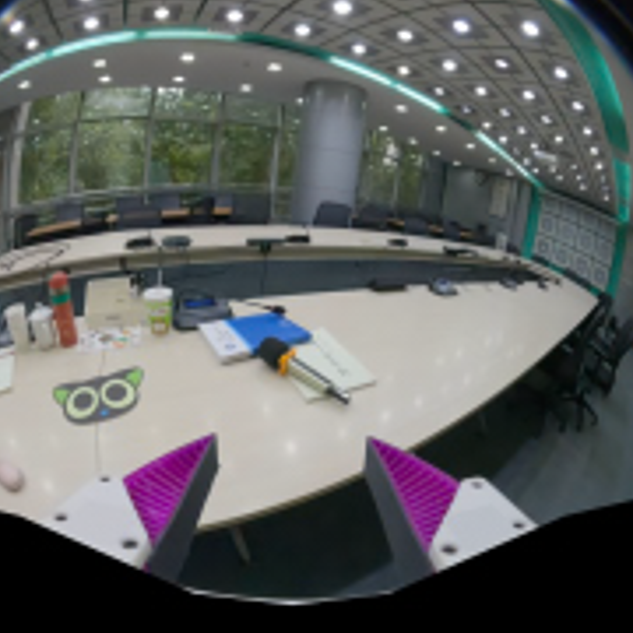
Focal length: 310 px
Tell me if the pale cup at (156, 307) is beyond 13 inches from the camera. Yes or no?
Yes.
